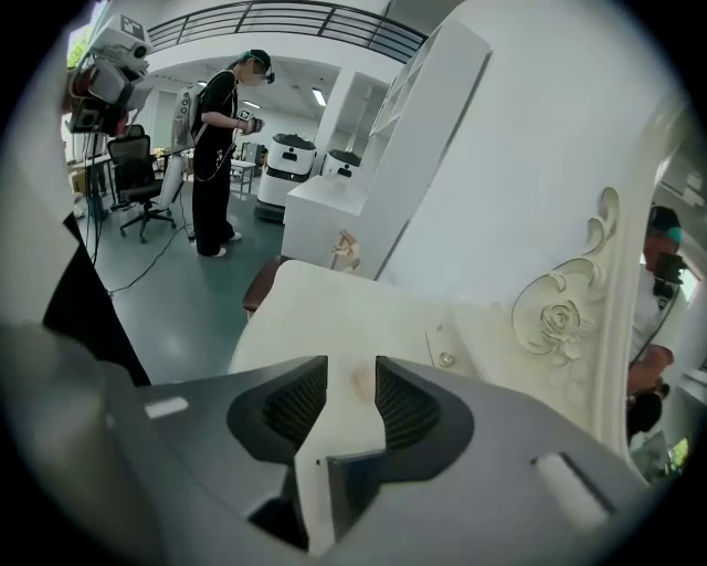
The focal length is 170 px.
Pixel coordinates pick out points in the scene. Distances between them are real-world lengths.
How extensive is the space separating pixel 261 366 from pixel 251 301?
0.61 meters

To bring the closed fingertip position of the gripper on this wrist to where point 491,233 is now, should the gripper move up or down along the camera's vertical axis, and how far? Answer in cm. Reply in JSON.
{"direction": "up", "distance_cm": 18.3}

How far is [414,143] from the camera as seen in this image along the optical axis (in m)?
0.64

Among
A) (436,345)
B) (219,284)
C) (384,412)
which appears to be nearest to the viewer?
(384,412)

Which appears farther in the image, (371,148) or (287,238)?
(371,148)

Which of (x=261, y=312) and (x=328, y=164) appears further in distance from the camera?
(x=328, y=164)

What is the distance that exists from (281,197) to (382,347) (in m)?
2.45

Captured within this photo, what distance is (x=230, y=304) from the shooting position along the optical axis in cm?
111.6

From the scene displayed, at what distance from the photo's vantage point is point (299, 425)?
0.255 ft

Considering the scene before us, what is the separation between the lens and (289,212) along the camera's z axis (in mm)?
833

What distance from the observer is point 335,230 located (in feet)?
2.98

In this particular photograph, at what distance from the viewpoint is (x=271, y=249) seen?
1.79 metres

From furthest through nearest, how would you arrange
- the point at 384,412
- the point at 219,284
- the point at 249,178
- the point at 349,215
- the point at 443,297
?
1. the point at 249,178
2. the point at 219,284
3. the point at 349,215
4. the point at 443,297
5. the point at 384,412

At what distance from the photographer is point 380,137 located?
121.2 cm

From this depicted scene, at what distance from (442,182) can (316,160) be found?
94.94 inches

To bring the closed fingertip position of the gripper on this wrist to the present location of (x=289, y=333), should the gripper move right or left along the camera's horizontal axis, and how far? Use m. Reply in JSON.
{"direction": "left", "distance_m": 0.091}

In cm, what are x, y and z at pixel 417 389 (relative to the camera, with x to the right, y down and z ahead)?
(3.0, 5.3, 6.7)

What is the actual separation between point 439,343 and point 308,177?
8.303ft

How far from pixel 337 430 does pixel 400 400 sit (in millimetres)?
151

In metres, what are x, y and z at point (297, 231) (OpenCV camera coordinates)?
(-0.313, -0.267, 0.903)

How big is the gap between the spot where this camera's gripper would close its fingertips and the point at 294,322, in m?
0.18

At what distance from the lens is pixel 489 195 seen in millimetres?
404

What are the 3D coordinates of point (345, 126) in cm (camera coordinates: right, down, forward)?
(-21.2, -429.6, 373.6)

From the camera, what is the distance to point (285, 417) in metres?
0.07

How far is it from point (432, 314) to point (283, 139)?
2450 mm

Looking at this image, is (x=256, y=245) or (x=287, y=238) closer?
(x=287, y=238)

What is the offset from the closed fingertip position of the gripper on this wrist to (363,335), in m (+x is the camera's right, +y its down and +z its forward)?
(0.027, 0.049, 0.182)
